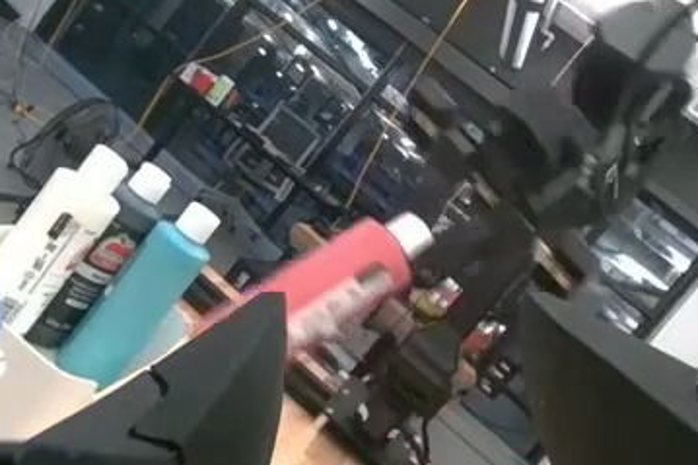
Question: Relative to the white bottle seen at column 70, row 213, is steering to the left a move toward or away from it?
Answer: toward

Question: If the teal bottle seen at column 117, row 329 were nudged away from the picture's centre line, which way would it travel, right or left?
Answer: left

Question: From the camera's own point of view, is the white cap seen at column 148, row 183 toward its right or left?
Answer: left

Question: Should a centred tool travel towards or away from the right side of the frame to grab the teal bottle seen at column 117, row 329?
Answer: away from

